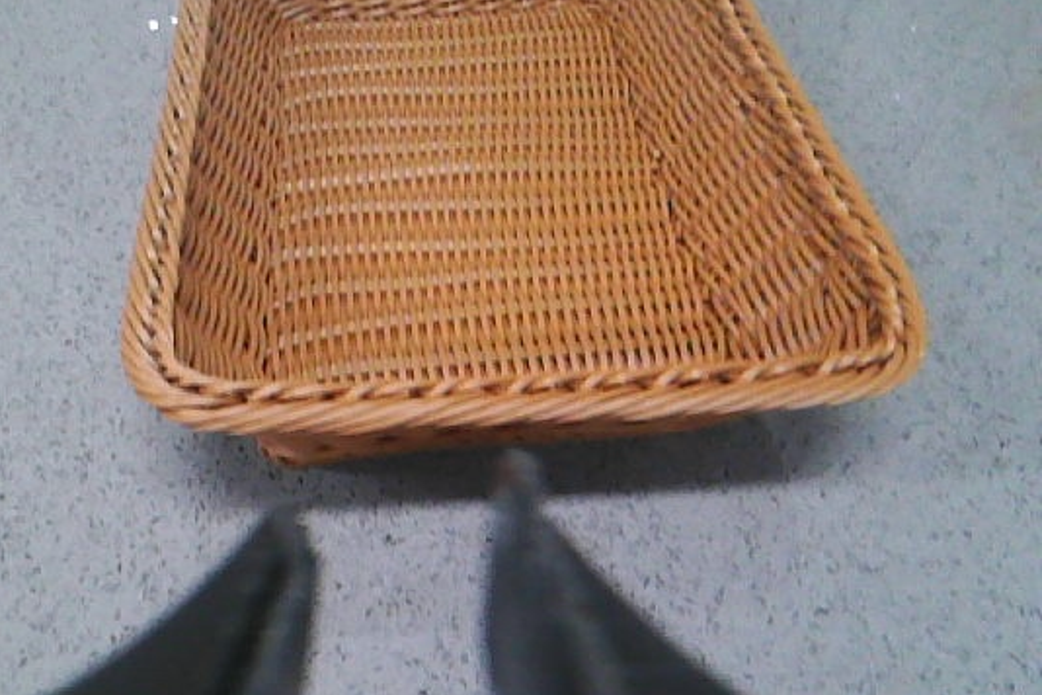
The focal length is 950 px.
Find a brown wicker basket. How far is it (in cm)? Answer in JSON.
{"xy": [514, 190], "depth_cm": 41.3}
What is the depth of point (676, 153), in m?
0.411
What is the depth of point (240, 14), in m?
0.460
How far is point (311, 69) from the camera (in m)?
0.479
